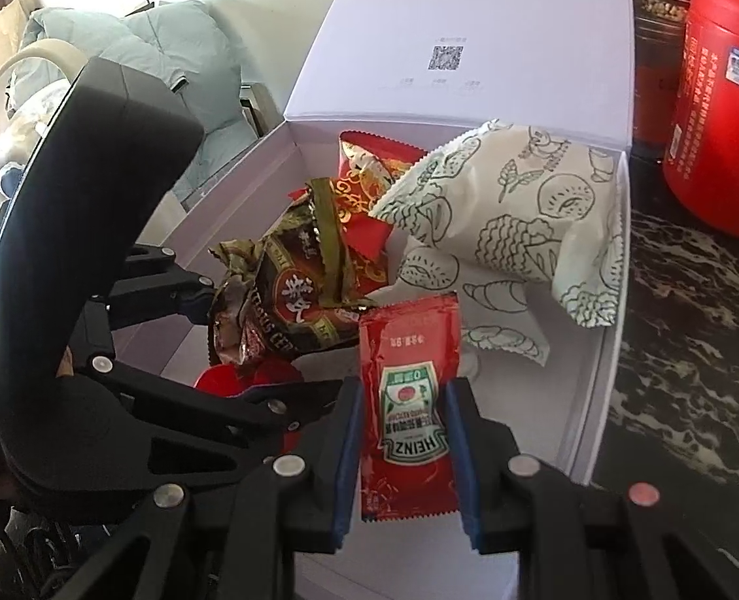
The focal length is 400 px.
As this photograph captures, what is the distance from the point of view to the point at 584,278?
0.122m

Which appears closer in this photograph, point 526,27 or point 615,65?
point 615,65

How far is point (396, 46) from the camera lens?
0.223 meters

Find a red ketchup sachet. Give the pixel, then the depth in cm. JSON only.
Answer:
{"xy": [410, 406], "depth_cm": 12.0}

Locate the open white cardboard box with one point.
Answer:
(596, 394)

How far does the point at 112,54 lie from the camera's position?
0.544 m

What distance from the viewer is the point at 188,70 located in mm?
645

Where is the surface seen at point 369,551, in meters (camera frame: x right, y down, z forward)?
(-0.002, 0.102, 0.141)

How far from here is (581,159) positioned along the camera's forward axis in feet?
0.460

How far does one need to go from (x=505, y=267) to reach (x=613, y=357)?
0.054 metres

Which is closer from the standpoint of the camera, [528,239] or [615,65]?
[528,239]

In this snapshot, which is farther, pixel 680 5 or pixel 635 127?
pixel 635 127

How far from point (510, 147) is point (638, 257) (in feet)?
0.376

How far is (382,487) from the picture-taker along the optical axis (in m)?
0.114

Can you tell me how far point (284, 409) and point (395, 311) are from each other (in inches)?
2.14

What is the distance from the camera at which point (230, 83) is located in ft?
2.393

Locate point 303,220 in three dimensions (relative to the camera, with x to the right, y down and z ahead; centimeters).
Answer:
(-2.7, -3.2, 16.1)

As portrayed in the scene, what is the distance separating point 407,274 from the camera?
0.564ft
